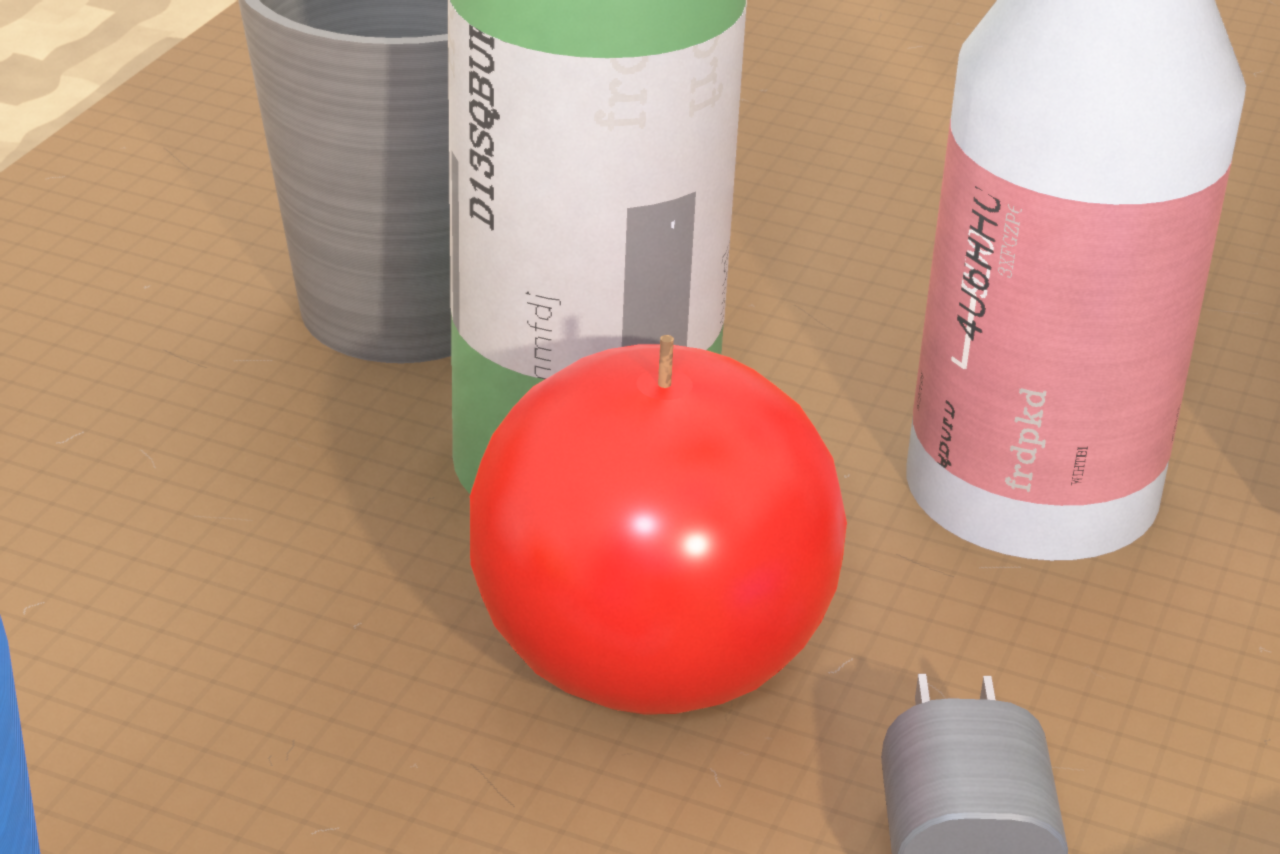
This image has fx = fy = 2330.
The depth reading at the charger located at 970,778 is 41cm.
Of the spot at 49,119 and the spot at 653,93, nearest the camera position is the spot at 653,93.
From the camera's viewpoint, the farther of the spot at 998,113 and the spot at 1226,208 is the spot at 1226,208.
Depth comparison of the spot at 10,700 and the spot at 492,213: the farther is the spot at 492,213.
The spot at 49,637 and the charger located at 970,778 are 19cm apart.
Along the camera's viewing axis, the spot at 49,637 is 48cm out.
